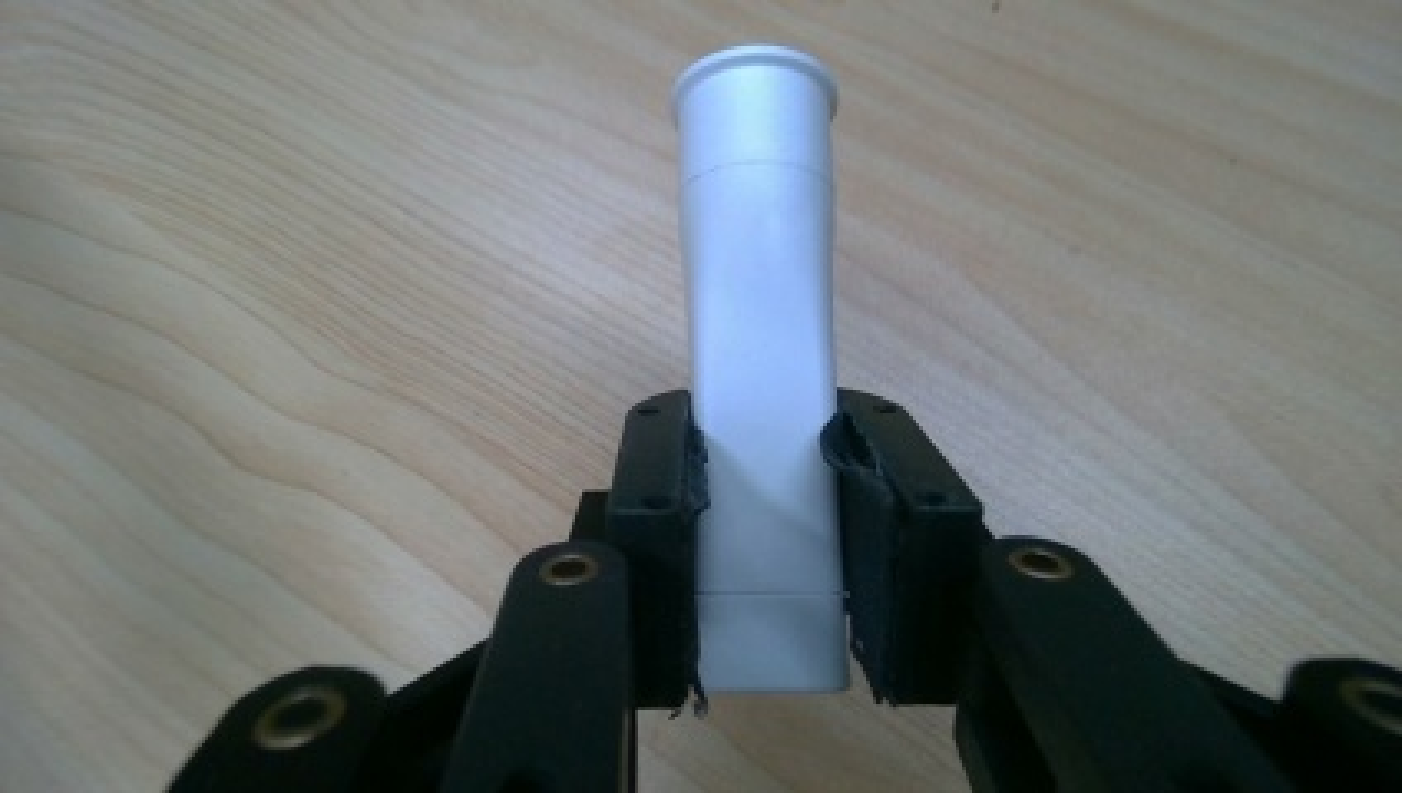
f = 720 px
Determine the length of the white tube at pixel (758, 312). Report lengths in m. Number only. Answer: 0.085
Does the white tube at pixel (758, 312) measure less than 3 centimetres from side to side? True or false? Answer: True
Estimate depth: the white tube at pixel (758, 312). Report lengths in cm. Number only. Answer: 9.6
